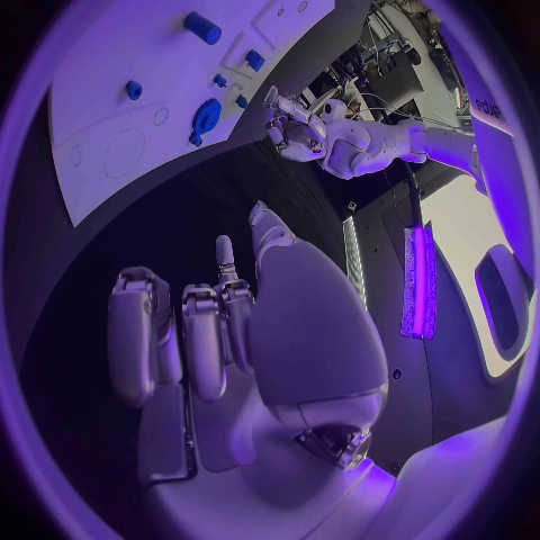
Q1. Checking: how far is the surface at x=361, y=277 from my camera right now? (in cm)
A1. 166 cm

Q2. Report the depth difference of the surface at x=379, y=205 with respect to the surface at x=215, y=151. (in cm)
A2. 167 cm

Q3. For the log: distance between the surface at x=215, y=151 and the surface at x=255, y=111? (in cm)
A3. 16 cm

